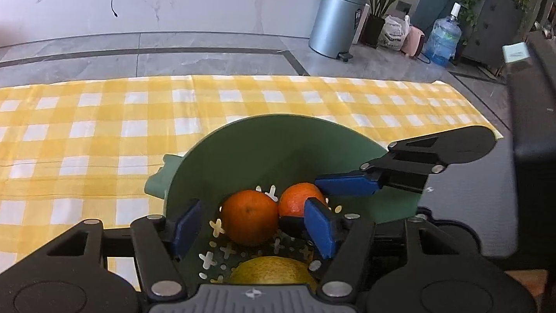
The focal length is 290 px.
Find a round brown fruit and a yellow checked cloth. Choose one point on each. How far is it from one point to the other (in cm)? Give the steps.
Round brown fruit: pixel (250, 215), depth: about 20.7 cm
Yellow checked cloth: pixel (34, 160), depth: about 24.0 cm
Difference across the image: about 22.9 cm
Depth difference = 24.0 - 20.7 = 3.3 cm
Straight-line distance = sqrt(difference across the image^2 + depth difference^2) = sqrt(22.9^2 + 3.3^2) = 23.1 cm
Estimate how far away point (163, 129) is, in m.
0.31
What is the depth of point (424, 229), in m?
0.08
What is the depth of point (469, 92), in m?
1.77
